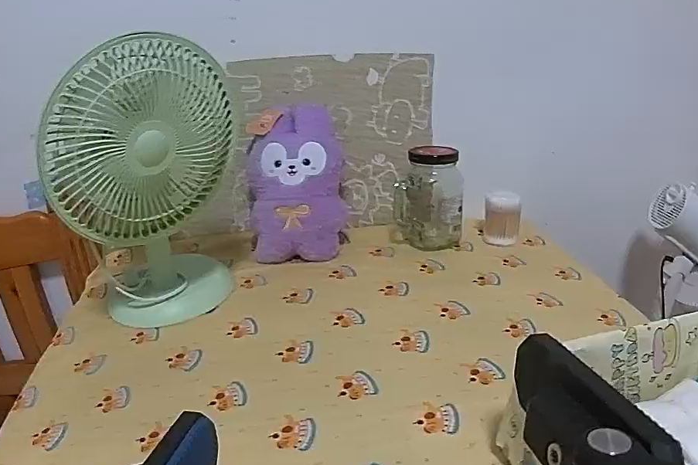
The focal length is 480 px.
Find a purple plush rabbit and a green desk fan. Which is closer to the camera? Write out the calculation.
Purple plush rabbit: pixel (297, 157), depth: about 61.9 cm
Green desk fan: pixel (134, 130), depth: about 37.1 cm
Comparison: 37.1 < 61.9
Closer to the camera: green desk fan
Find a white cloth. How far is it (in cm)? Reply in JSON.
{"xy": [697, 415], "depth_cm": 27.2}
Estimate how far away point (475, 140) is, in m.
0.745
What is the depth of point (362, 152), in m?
0.715
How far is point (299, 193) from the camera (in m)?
0.616
